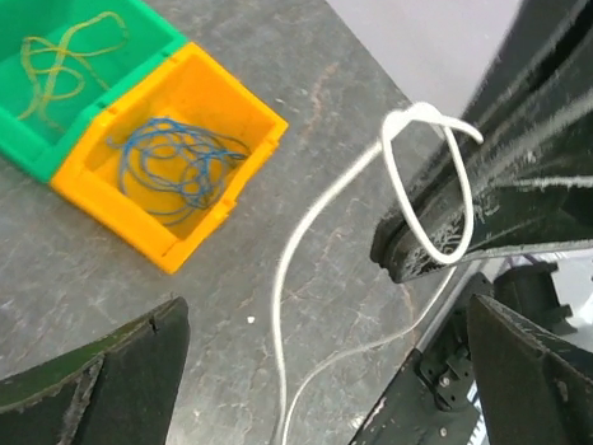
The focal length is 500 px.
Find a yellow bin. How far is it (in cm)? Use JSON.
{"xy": [191, 90], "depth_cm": 48.7}
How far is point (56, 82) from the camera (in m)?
0.454
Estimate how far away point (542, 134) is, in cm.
12.1
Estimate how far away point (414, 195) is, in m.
0.129
